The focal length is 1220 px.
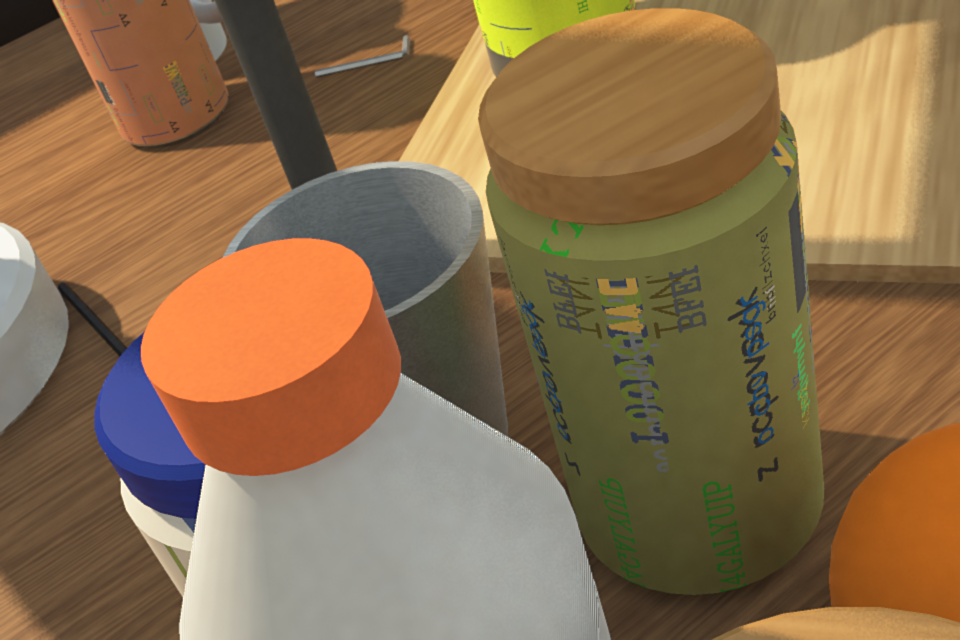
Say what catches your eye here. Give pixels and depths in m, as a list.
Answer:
- jar (663,290): 0.239 m

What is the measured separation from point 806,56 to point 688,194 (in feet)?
0.887

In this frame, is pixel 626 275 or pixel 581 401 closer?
pixel 626 275

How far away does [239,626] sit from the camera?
6.41 inches

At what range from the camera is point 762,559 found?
0.978 feet

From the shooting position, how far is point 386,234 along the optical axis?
35.8 cm

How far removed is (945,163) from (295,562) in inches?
12.47

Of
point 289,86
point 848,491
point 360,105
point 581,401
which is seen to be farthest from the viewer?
point 360,105

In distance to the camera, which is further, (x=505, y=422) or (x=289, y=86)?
(x=289, y=86)

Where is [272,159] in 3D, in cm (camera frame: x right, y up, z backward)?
(-8.9, 6.9, -52.3)

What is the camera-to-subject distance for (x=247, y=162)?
52.6cm

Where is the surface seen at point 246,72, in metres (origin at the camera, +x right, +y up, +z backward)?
(-0.075, 0.079, -0.391)

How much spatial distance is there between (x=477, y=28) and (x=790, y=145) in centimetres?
32.7

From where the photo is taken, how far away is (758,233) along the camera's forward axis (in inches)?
9.43

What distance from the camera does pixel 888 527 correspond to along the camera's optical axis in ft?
0.795

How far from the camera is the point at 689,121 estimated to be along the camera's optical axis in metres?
0.229

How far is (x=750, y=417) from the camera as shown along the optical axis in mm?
267
